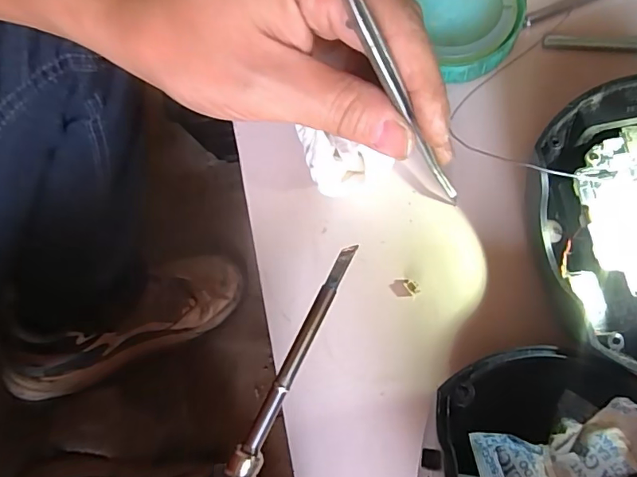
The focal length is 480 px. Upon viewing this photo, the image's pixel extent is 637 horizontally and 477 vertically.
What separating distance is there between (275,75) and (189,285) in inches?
19.64

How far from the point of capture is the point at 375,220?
213 mm

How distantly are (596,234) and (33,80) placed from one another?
32.2 cm

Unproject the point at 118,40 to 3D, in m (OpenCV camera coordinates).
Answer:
(-0.072, -0.073, 0.191)

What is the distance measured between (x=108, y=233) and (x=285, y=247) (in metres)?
0.31

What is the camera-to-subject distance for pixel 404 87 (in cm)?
16.8

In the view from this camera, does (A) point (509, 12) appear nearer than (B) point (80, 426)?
Yes

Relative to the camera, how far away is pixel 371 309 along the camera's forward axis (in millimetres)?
207

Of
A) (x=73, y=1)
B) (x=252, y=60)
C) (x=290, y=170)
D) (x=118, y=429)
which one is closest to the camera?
(x=252, y=60)

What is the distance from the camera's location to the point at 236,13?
0.16 m

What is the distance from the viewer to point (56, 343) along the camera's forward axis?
53.6cm

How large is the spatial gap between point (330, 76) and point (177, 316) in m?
0.51

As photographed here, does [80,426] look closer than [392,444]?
No

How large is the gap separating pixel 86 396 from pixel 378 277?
62.2 centimetres

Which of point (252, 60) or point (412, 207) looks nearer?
point (252, 60)

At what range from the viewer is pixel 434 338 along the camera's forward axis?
198 millimetres

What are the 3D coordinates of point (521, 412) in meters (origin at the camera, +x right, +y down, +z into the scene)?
(0.076, 0.065, 0.171)

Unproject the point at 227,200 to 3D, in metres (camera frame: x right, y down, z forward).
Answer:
(-0.131, -0.057, 0.746)

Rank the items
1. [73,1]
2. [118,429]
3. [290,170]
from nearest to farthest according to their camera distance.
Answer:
[73,1]
[290,170]
[118,429]

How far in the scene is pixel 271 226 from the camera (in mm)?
224

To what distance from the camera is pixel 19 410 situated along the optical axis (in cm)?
72.2

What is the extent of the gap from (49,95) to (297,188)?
0.19m

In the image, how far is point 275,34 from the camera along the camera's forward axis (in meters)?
0.17
